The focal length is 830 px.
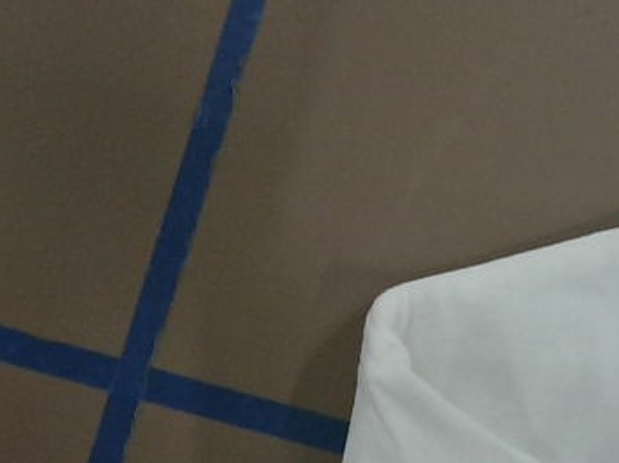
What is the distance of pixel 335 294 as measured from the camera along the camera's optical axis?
0.253 metres

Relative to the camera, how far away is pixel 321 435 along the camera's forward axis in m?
0.249

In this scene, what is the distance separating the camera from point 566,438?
241 millimetres

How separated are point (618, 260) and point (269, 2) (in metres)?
0.133

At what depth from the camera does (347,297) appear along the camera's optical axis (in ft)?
0.829

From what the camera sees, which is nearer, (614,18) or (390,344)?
(390,344)

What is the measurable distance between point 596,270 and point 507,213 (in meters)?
0.032

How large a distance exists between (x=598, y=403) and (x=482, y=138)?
88 mm

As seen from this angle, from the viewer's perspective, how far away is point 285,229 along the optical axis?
0.835 ft

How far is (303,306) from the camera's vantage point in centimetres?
25.2

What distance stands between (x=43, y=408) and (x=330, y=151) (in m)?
0.113

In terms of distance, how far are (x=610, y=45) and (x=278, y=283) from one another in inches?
5.16

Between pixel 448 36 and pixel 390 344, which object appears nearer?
pixel 390 344

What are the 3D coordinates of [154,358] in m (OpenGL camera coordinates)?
(-0.045, -0.037, -0.250)

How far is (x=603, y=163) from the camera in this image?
10.17 inches

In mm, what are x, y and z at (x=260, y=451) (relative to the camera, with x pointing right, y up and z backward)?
(-14, -65, -248)

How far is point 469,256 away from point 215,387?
0.283 feet

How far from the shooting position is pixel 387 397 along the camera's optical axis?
0.765ft

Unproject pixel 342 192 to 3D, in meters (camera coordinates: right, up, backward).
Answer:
(0.010, 0.012, -0.256)

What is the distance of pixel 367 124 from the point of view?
25.8 centimetres
